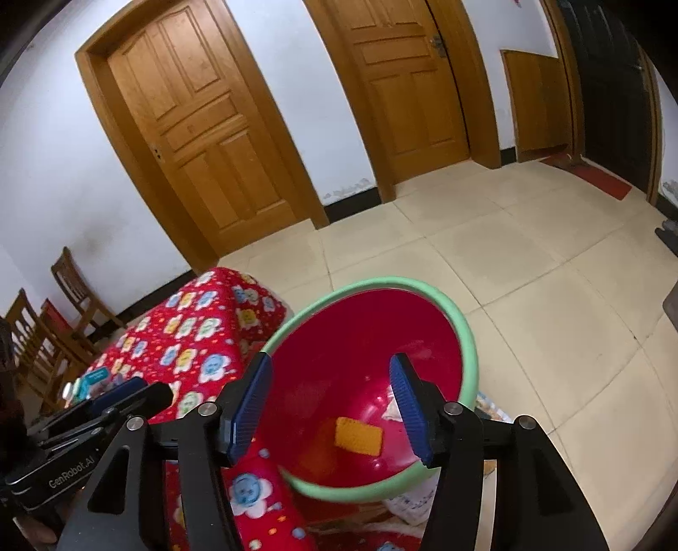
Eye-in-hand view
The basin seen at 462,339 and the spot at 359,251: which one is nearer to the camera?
The basin seen at 462,339, it seems.
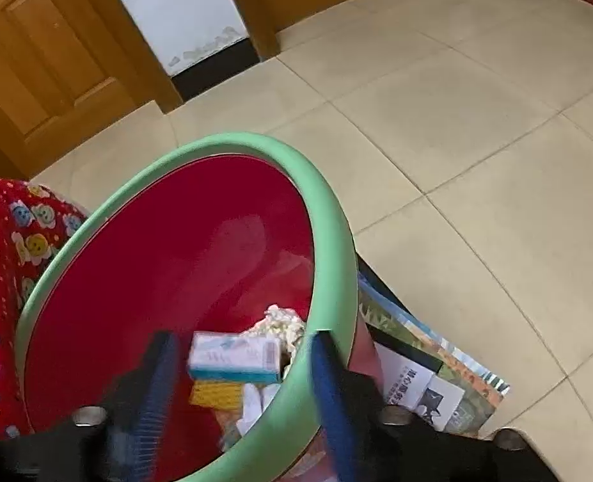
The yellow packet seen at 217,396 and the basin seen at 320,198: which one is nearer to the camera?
The basin, it seems.
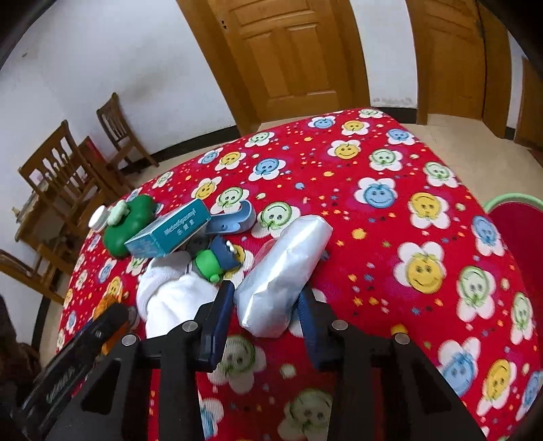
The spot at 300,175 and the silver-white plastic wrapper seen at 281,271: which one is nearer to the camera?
The silver-white plastic wrapper seen at 281,271, it seems.
